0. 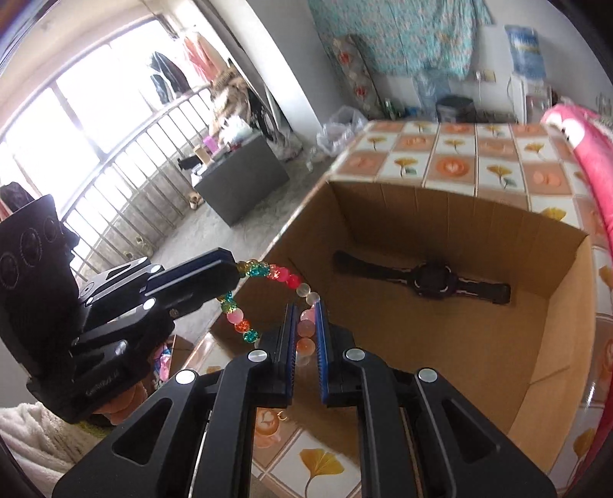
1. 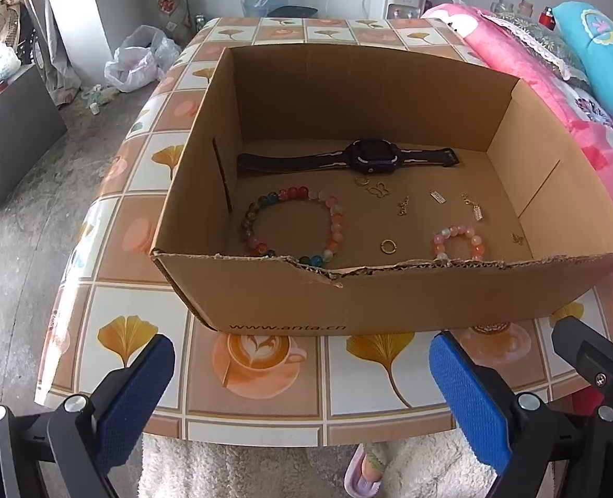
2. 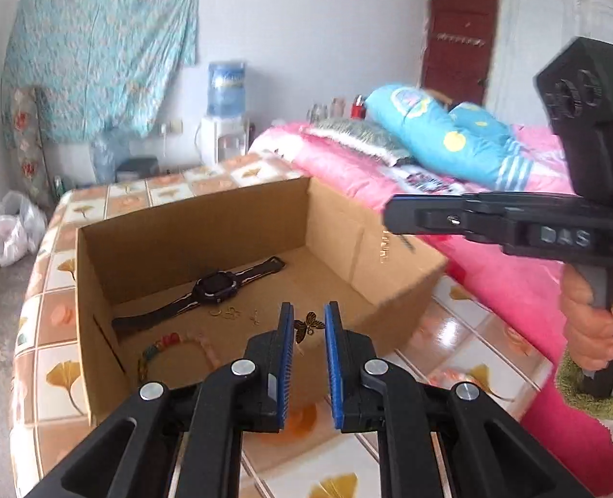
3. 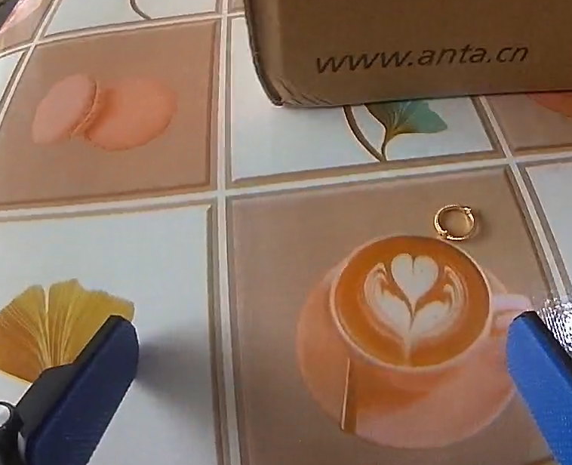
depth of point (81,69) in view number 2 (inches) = 45
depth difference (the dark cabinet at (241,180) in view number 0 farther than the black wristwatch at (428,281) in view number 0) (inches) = 46
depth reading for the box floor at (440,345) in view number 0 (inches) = 8
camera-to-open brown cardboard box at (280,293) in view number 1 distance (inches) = 6
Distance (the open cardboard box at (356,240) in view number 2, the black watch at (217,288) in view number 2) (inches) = 7
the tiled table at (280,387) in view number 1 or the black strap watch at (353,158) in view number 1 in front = tiled table
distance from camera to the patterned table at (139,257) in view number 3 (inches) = 5
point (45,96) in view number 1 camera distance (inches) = 37
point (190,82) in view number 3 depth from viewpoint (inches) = 7
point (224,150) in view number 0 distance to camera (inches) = 54
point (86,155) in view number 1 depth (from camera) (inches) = 41
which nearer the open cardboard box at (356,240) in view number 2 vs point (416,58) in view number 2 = open cardboard box at (356,240) in view number 2
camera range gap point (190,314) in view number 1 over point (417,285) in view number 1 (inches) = 3
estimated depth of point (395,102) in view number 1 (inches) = 12
